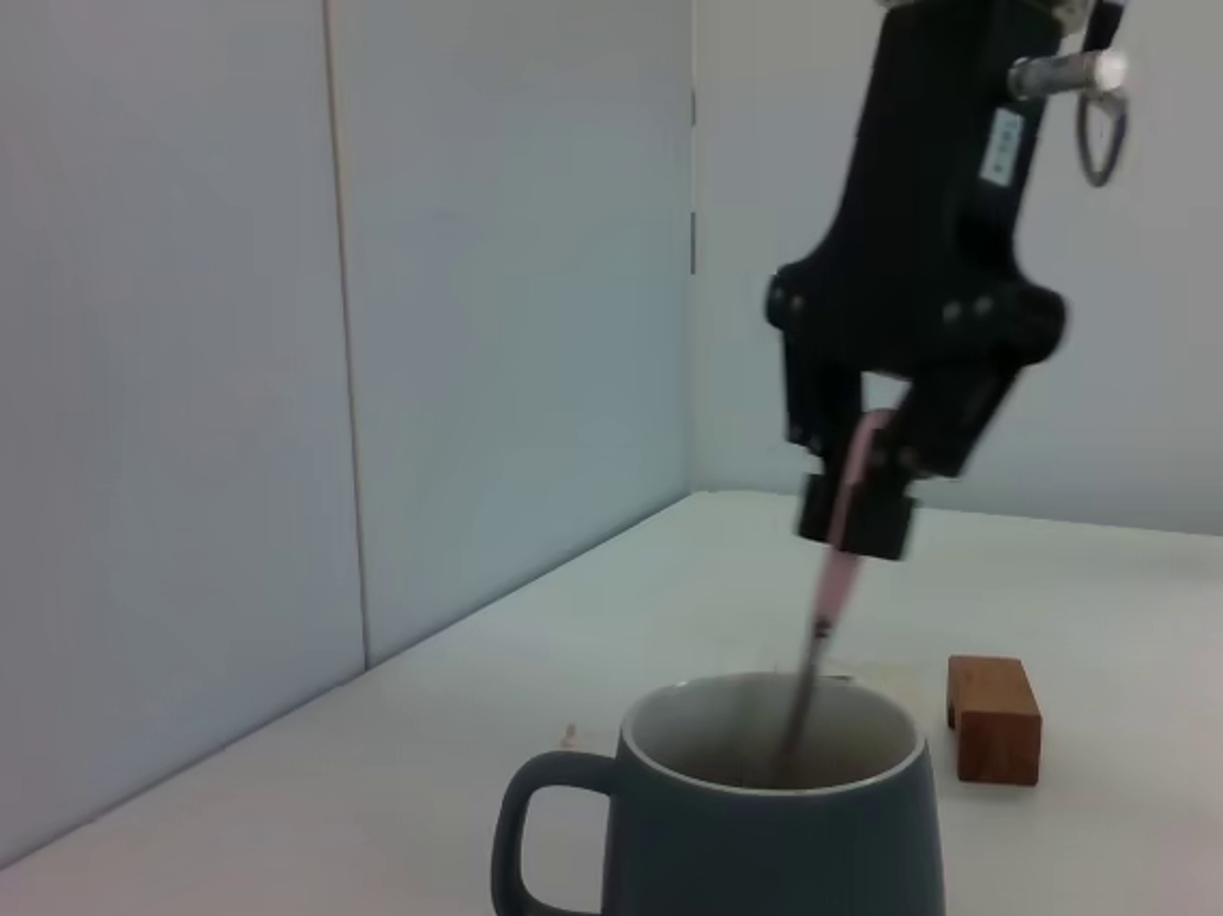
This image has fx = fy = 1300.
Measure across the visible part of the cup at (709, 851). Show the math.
True size ≈ 12.3 cm
Edge pixels: (492, 851), (940, 851)
Size in the image = 940 − 492 = 448 px
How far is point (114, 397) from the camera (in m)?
0.486
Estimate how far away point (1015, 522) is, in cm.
88.6
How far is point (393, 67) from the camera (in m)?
0.617
